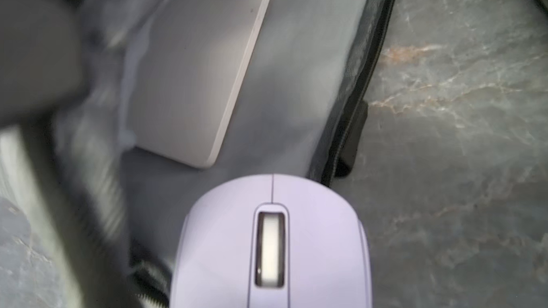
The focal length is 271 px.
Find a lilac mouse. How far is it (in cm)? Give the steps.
Position in the image: (270, 292)
Endpoints: (169, 296), (371, 296)
Span in pixels = 371 − 169 = 202 px
Real span ≈ 5.3 cm
Depth = focal length × real span ÷ span in pixels = 271 × 5.3 ÷ 202 = 7.1 cm
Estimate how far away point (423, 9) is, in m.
0.174
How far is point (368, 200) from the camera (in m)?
0.165
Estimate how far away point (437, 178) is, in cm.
15.4
